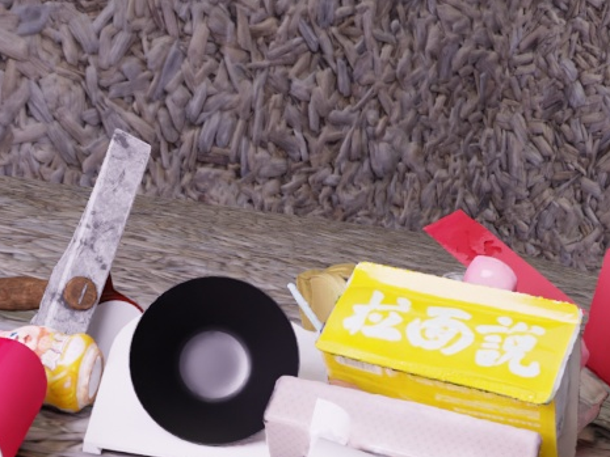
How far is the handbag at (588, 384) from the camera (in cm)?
115.3
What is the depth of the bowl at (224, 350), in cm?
89.6
